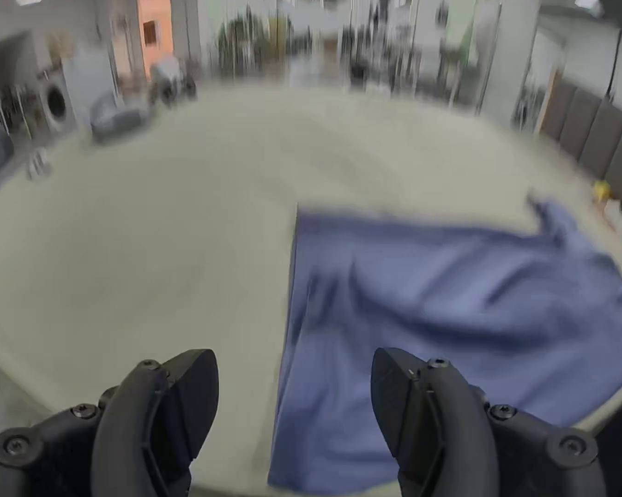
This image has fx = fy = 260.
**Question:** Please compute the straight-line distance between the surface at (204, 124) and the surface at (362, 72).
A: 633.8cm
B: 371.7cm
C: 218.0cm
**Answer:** B

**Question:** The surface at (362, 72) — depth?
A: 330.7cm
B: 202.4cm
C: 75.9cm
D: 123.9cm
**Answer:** A

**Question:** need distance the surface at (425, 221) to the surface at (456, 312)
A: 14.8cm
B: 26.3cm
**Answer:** A

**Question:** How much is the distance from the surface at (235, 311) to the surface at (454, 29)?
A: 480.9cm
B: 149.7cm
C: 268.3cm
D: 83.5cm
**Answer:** A

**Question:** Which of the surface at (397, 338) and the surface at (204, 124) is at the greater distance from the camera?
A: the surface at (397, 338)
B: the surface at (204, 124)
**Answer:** B

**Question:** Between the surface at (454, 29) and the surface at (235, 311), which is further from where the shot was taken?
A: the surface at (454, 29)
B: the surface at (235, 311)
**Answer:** A

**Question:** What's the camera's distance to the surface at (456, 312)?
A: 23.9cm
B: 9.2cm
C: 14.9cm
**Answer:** A

